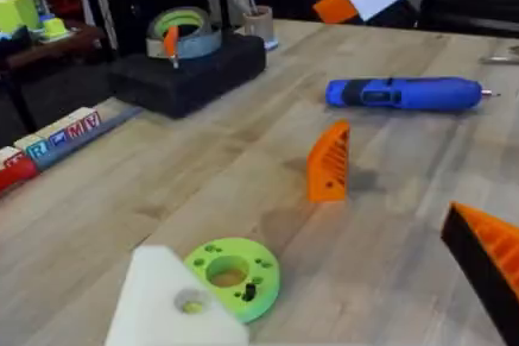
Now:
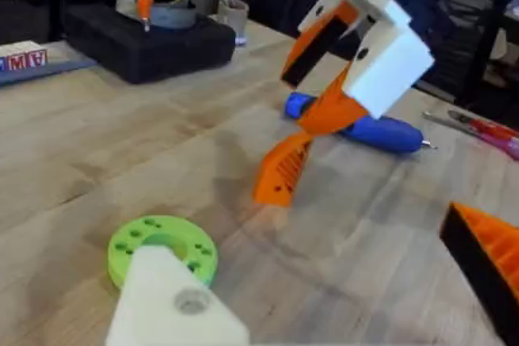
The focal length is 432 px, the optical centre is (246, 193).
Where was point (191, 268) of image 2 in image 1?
[254, 282]
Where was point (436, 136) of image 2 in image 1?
[500, 80]
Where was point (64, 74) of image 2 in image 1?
[118, 127]
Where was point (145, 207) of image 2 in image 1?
[206, 234]
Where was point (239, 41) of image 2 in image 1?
[269, 45]
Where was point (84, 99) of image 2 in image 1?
[138, 145]
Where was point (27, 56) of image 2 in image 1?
[83, 122]
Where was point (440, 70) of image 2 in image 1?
[501, 1]
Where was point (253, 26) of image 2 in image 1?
[282, 25]
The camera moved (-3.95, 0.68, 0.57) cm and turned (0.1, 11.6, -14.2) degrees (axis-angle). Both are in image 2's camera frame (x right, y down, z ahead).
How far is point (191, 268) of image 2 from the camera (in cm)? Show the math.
In image 1: (254, 282)
Lens distortion: small
With the camera's turn undone = (254, 282) rotated by (-0.1, -11.6, 14.2) degrees = (144, 273)
Parallax in x = 144 - 191 = -47 px
Pixels from centre = 144 - 246 = -102 px
Depth = (focal length × move right - pixels from centre × move ahead) / parallax = (432 × (-3.95) - (-102) × 0.57) / (-47) = (-1706.4 - (-58.14)) / (-47) = -1648.26 / (-47) = 35.1 cm
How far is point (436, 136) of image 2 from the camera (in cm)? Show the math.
In image 1: (500, 80)
Lens distortion: small
With the camera's turn undone = (500, 80) rotated by (-0.1, -11.6, 14.2) degrees = (411, 141)
Parallax in x = 411 - 436 = -25 px
Pixels from centre = 411 - 246 = 165 px
Depth = (focal length × move right - pixels from centre × move ahead) / parallax = (432 × (-3.95) - 165 × 0.57) / (-25) = (-1706.4 - 94.05) / (-25) = -1800.45 / (-25) = 72.0 cm
